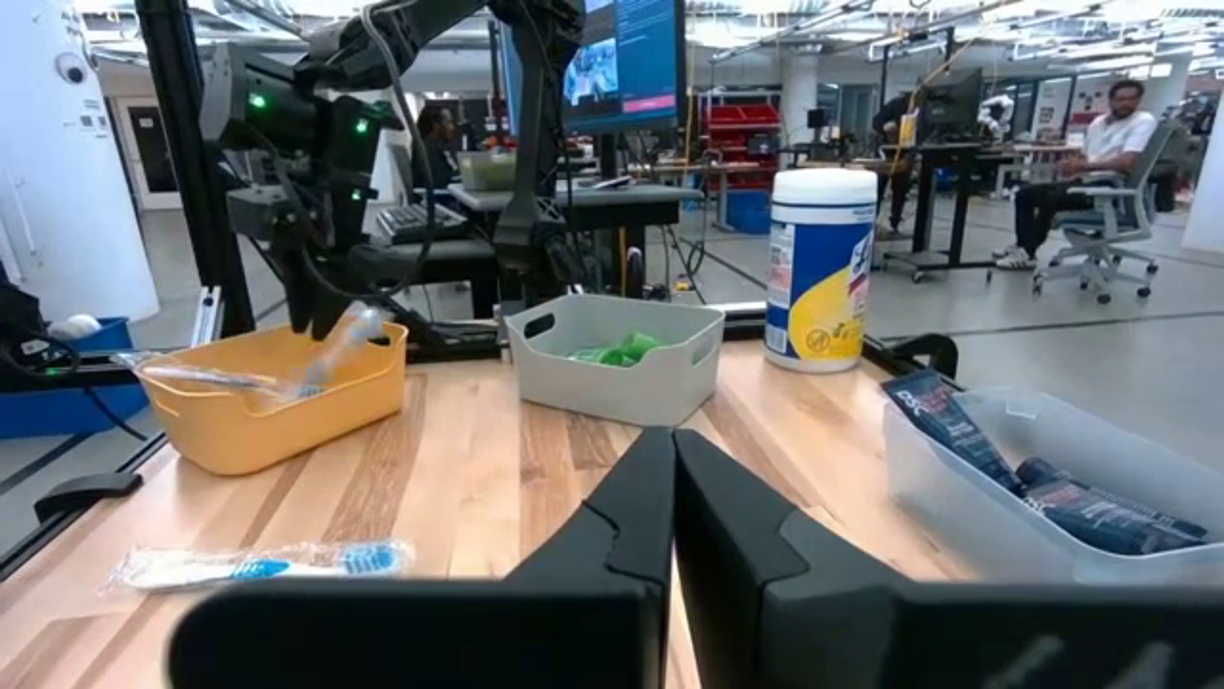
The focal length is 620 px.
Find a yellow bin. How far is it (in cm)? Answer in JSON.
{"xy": [236, 431], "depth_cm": 47.9}
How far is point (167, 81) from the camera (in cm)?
62.0
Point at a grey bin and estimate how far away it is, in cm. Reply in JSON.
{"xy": [647, 393], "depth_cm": 55.4}
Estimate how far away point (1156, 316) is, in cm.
331.3
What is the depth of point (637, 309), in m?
0.68
